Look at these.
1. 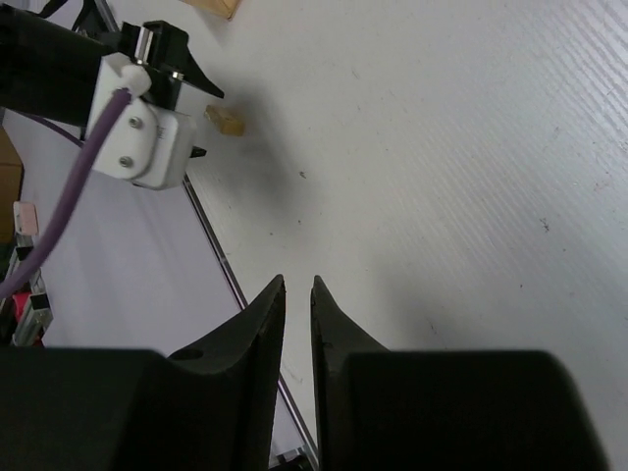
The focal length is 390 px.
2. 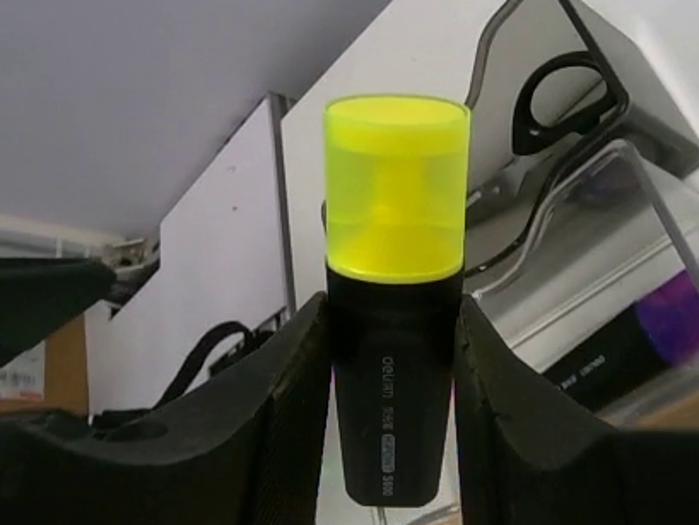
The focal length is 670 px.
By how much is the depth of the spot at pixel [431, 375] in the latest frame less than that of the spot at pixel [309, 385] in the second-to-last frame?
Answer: 18.9cm
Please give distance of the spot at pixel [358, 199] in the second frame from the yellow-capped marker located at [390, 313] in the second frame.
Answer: approx. 2.5cm
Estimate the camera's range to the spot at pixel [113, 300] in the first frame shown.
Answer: approx. 55.3cm
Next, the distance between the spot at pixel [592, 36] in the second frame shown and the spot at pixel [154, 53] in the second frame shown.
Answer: approx. 39.1cm
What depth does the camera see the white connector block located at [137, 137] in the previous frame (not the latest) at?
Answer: approx. 18.7cm
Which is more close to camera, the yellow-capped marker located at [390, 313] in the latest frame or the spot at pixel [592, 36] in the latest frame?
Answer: the yellow-capped marker located at [390, 313] in the latest frame
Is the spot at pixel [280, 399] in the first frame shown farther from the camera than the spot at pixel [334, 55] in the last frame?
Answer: no
